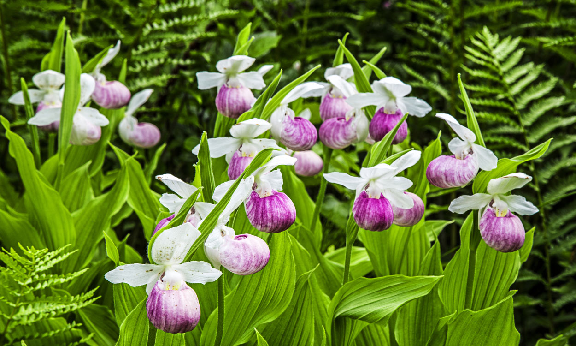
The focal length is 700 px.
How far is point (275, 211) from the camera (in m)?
0.596
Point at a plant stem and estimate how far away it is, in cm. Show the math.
Position in the image: (322, 188)
Edge pixels: (312, 231), (329, 148)
Size in the image = √((329 - 312)² + (231 - 148)²) = 85 px
Real size ≈ 9.6 cm
Depth = focal length × real size / size in the image = 700 × 9.6 / 85 = 79.1 cm
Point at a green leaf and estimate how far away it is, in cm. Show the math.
Position in the image: (68, 98)
Edge pixels: (60, 170), (68, 31)
Size in the image = √((68 - 60)² + (170 - 31)²) = 139 px
Real size ≈ 16.1 cm
Depth = focal length × real size / size in the image = 700 × 16.1 / 139 = 81.1 cm
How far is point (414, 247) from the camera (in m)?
0.786
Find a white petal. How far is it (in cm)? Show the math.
Position in the image: (134, 274)
Edge pixels: (104, 277), (163, 270)
Size in the image = √((163 - 104)² + (277 - 270)²) = 59 px
Real size ≈ 4.6 cm
Depth = focal length × real size / size in the image = 700 × 4.6 / 59 = 54.6 cm
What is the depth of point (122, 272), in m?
0.551
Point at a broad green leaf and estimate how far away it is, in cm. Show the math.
Position in the image: (458, 271)
Edge pixels: (449, 312), (470, 212)
Size in the image = √((470 - 449)² + (312 - 212)²) = 102 px
Real size ≈ 10.5 cm
Depth = focal length × real size / size in the image = 700 × 10.5 / 102 = 72.1 cm
